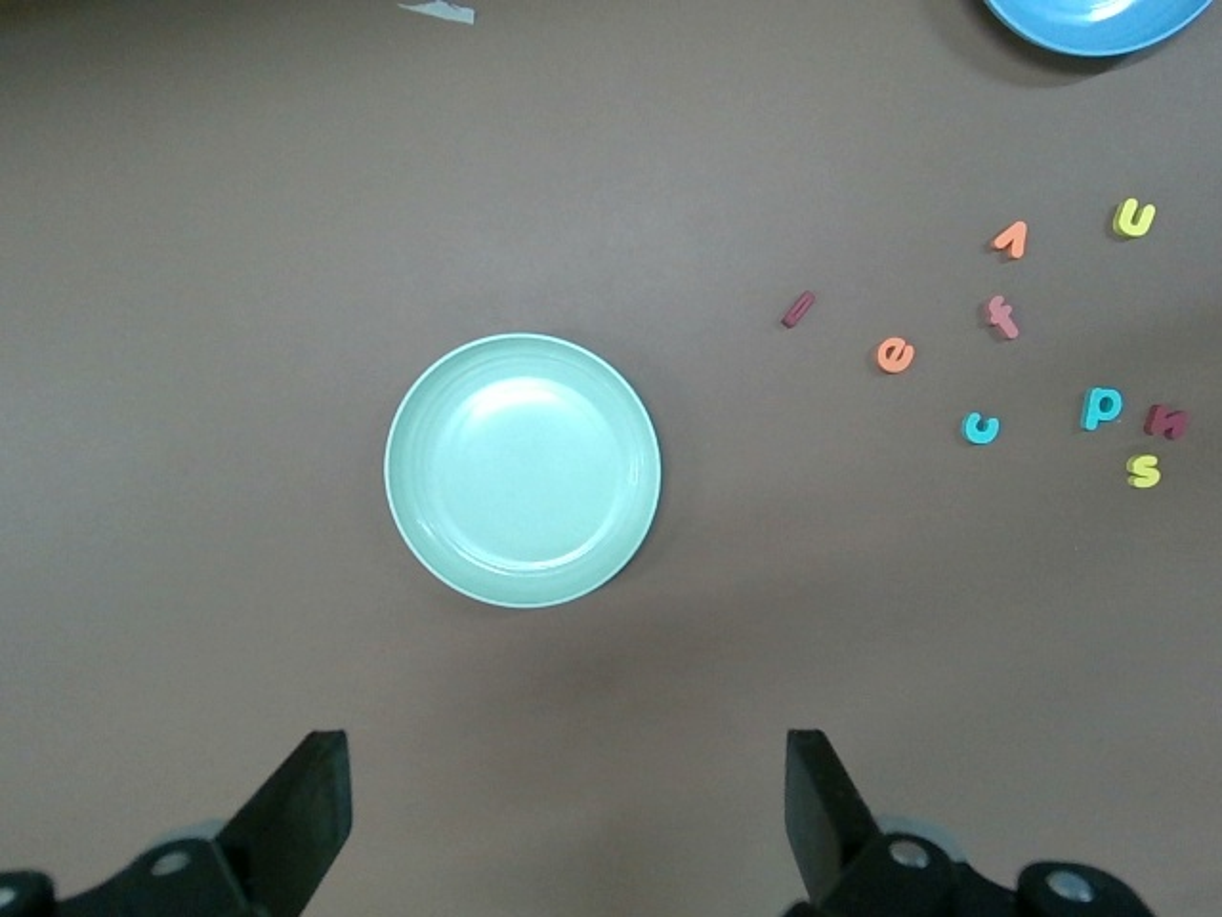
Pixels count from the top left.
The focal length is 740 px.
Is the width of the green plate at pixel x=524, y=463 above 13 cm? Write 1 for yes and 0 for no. 1
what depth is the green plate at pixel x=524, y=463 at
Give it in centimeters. 55 cm
